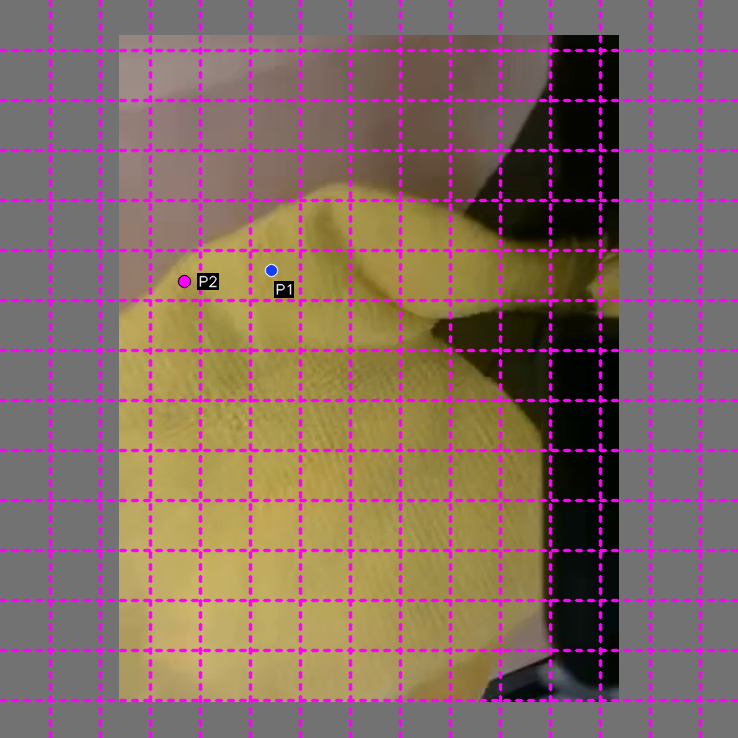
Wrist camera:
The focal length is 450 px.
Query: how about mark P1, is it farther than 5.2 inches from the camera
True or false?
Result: False.
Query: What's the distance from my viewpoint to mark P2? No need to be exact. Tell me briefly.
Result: The distance between the lens and mark P2 is 4 inches.
